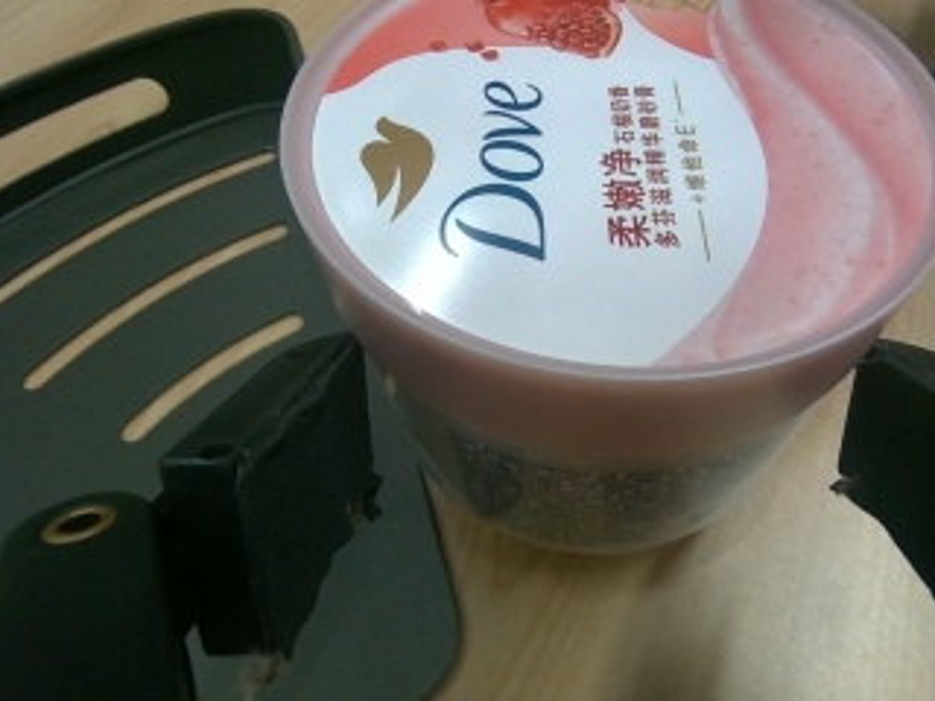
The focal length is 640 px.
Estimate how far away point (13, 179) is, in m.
0.222
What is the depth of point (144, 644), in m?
0.048
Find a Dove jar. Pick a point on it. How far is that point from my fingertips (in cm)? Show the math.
Where the fingertips would meet: at (603, 393), depth ≈ 11.4 cm
Dove jar: at (623, 191), depth ≈ 7.6 cm
Forward = object depth − fingertip depth = 7.6 − 11.4 = -3.8 cm
Right of the fingertips ≈ -0.1 cm
Down from the fingertips ≈ -2.7 cm
Total distance = √(forward² + right² + down²) = √((-3.8)² + (-0.1)² + (-2.7)²) = 4.7 cm
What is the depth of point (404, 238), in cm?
7.2
